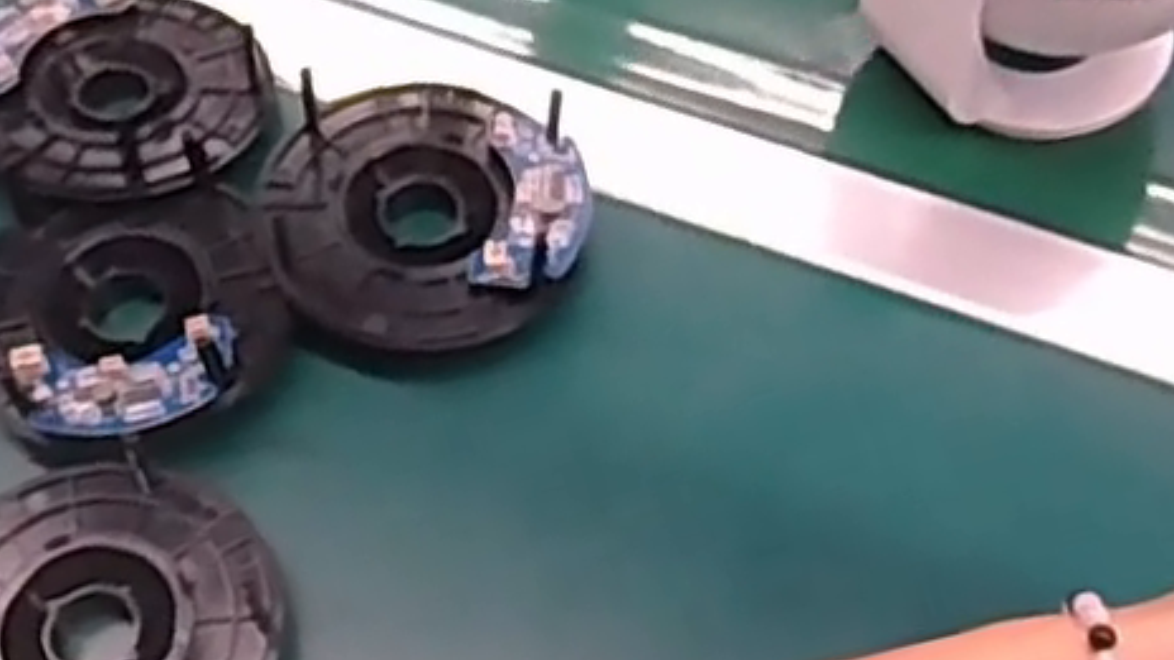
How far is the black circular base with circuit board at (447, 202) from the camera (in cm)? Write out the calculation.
Endpoints: (260, 205), (595, 205)
Real size: about 10.4 cm
Apparent size = 595 - 260 = 335 px
Focal length: about 1540 px
Distance from the camera = focal length * real size / apparent size = 1540 * 10.4 / 335 = 47.8 cm
